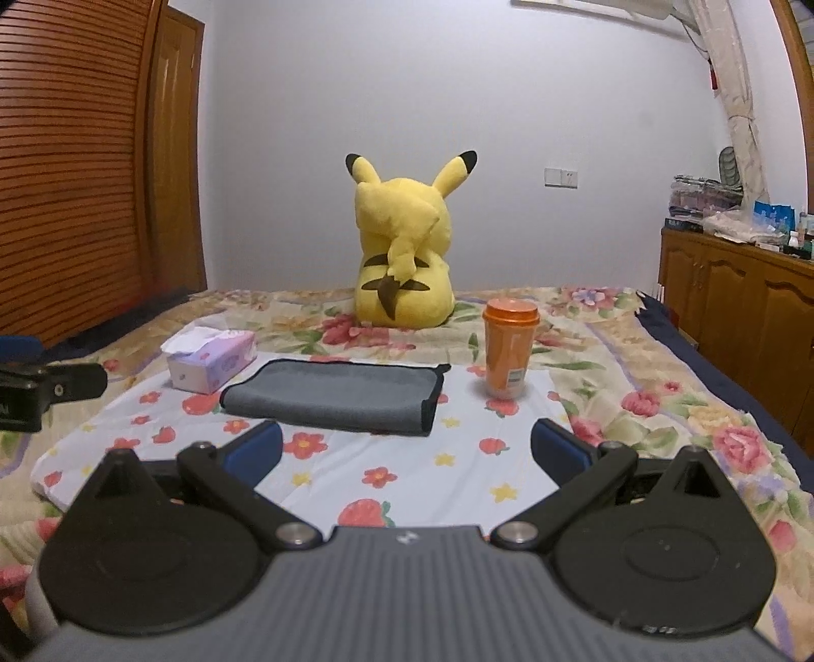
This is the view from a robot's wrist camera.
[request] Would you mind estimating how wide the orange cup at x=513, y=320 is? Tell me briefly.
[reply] 6.5 cm, roughly.
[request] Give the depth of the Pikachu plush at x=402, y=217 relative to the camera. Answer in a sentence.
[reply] That's 78.3 cm.
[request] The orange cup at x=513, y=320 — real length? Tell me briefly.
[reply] Roughly 14.2 cm at its longest.
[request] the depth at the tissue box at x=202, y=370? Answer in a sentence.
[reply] I'd estimate 51.8 cm.
